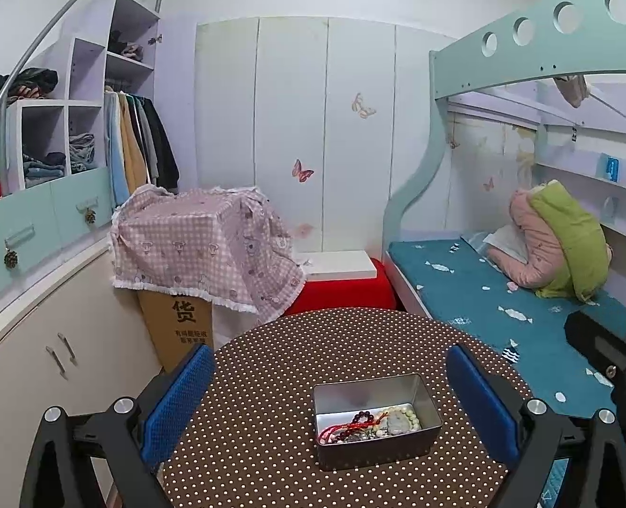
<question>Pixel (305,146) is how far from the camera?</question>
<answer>157 centimeters</answer>
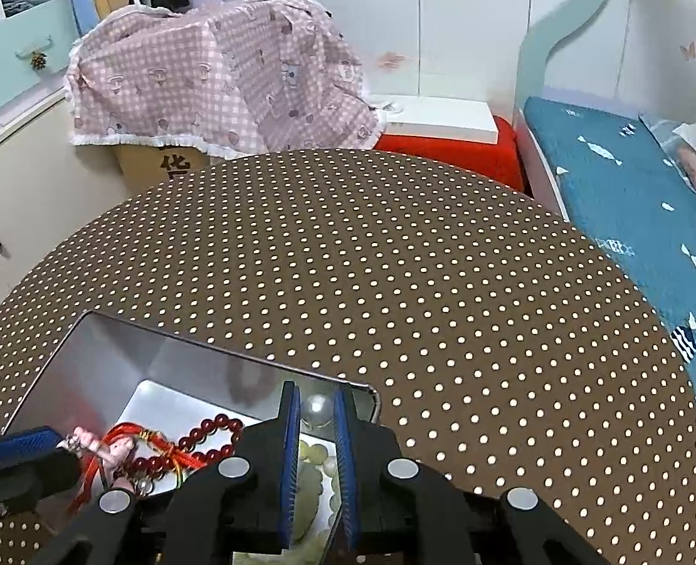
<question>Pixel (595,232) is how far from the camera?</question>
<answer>71 centimeters</answer>
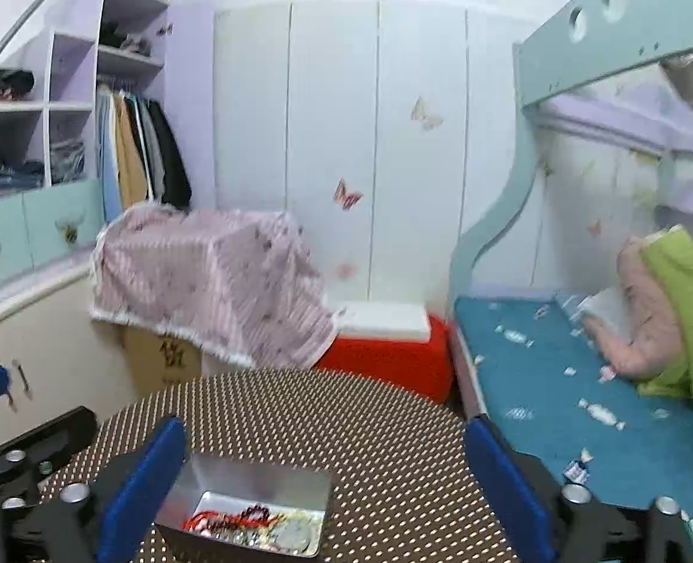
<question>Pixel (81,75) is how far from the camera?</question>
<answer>97 centimeters</answer>
